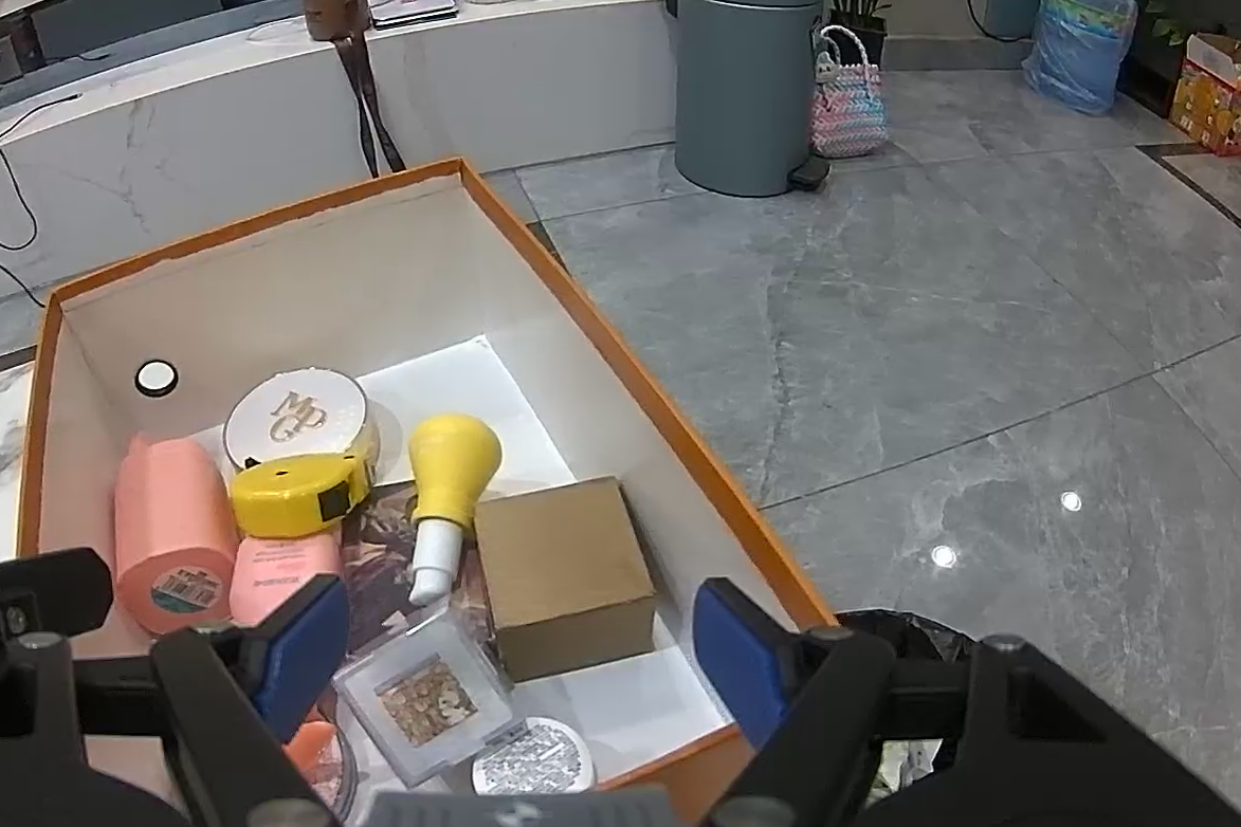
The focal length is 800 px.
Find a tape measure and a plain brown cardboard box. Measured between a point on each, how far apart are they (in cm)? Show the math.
Tape measure: pixel (280, 500), depth ~ 29.6 cm
Plain brown cardboard box: pixel (568, 581), depth ~ 27.9 cm
Gap in the image plane ~ 11.3 cm
Depth gap = 29.6 - 27.9 = 1.7 cm
Total distance = sqrt(gap in the image plane**2 + depth gap**2) = sqrt(11.3**2 + 1.7**2) = 11.4 cm
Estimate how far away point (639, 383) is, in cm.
25.6
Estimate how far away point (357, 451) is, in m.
0.360
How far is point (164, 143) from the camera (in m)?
1.211
